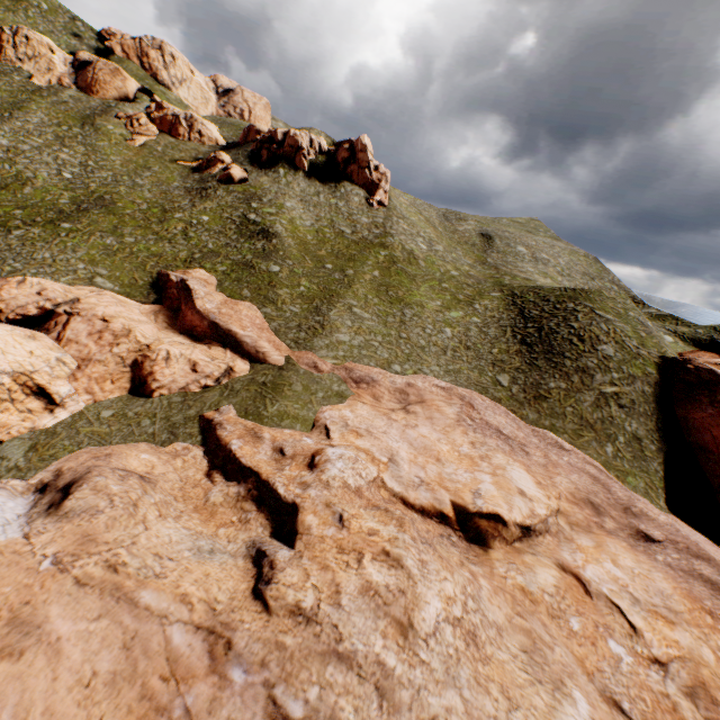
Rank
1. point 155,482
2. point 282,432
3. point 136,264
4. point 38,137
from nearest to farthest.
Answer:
point 155,482, point 282,432, point 136,264, point 38,137

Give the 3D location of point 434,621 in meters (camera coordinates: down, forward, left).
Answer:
(9.28, 12.77, -2.65)

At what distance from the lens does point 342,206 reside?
56.4m

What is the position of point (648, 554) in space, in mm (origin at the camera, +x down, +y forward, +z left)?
(10579, 19625, -15731)

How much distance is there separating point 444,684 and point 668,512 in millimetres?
24886

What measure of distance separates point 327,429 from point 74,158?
58.3 meters

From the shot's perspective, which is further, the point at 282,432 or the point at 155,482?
the point at 282,432

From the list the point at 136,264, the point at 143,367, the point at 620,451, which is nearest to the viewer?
the point at 143,367

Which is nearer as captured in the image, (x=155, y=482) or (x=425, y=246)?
(x=155, y=482)

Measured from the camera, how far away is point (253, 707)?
10.3 metres

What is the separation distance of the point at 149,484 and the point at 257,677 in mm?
10173

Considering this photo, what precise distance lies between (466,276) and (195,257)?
115 feet

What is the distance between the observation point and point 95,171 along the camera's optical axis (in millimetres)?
51281

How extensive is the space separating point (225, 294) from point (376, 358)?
669 inches

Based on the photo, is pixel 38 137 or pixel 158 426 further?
pixel 38 137

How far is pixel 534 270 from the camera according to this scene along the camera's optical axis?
60.5 m

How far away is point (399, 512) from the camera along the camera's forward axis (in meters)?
18.1

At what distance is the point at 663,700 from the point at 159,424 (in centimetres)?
2833

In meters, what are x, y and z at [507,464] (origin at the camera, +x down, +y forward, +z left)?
(6.68, 23.11, -9.50)

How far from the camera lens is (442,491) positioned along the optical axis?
20.0 metres

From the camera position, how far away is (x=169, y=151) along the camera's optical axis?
199ft

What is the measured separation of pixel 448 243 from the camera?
203 feet

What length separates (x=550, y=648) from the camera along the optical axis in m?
14.7
